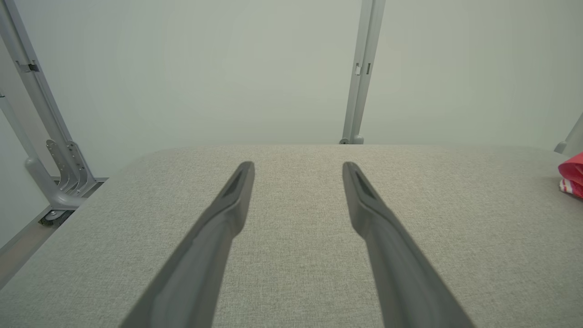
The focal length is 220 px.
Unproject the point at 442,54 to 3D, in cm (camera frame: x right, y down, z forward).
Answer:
(49.4, -33.5, 71.6)

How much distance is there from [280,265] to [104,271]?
19.6cm

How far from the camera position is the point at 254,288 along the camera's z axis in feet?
0.743

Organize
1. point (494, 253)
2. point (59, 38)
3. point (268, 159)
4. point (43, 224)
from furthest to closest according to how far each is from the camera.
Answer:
point (43, 224), point (59, 38), point (268, 159), point (494, 253)

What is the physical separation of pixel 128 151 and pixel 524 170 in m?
1.139

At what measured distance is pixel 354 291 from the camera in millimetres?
226

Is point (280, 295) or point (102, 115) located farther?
point (102, 115)

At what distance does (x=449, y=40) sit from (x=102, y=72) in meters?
1.095

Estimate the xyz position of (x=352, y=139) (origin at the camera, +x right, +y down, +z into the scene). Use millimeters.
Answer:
(235, -67, 855)

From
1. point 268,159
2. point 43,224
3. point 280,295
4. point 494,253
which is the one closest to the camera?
point 280,295

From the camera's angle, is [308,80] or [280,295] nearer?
[280,295]

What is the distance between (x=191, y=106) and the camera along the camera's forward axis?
74.1 cm

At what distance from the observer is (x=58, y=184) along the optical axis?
79.1 cm

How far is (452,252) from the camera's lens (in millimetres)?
263

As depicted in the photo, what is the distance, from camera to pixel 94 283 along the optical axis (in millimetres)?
227

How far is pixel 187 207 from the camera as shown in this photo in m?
0.320

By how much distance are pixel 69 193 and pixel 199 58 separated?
2.268 ft

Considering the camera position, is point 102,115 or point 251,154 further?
point 102,115

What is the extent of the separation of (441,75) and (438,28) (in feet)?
0.495

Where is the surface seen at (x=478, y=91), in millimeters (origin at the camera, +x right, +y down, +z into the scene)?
(677, -234, 785)

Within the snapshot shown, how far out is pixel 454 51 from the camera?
2.338 ft

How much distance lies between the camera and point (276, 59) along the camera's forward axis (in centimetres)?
68.8

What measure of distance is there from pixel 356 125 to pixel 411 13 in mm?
377
